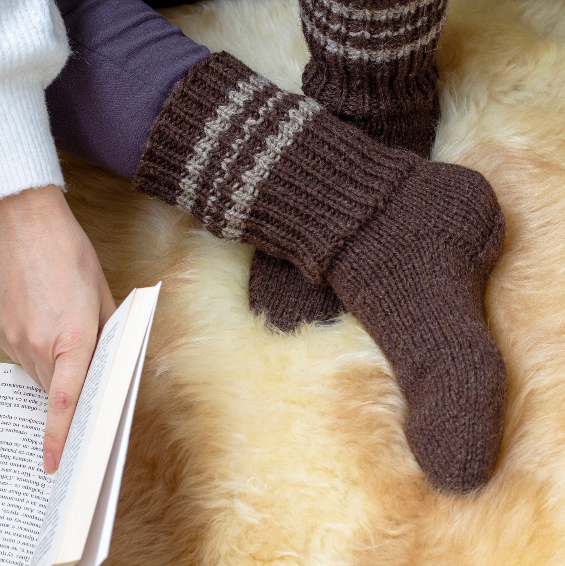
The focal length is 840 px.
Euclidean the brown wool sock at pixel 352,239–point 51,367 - 26.5 centimetres
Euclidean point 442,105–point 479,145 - 6.7 centimetres
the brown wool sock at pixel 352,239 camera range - 71.1 centimetres
